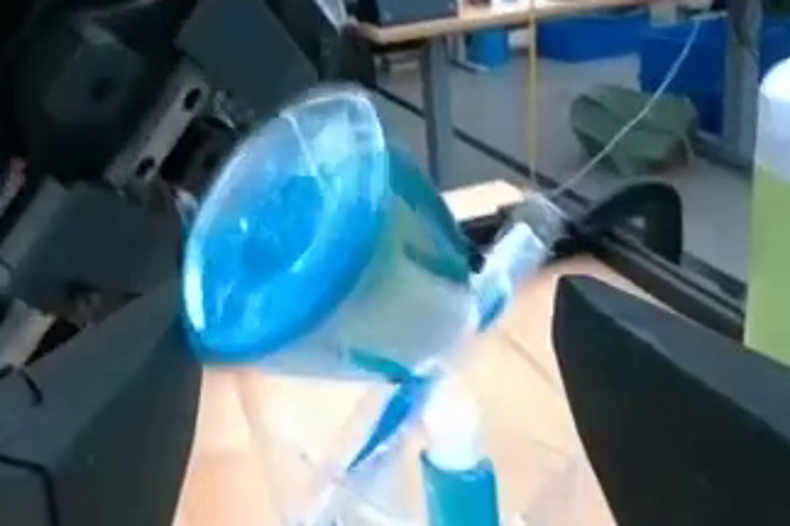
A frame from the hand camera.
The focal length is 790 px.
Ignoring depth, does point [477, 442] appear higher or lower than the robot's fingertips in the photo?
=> In the photo, point [477, 442] appears lower than the robot's fingertips.
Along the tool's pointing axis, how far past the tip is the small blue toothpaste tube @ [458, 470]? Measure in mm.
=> About 155mm.
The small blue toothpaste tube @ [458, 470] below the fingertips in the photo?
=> Yes.
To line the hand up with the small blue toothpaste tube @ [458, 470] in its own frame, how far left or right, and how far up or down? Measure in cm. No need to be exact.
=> It's 5cm right and 17cm down.
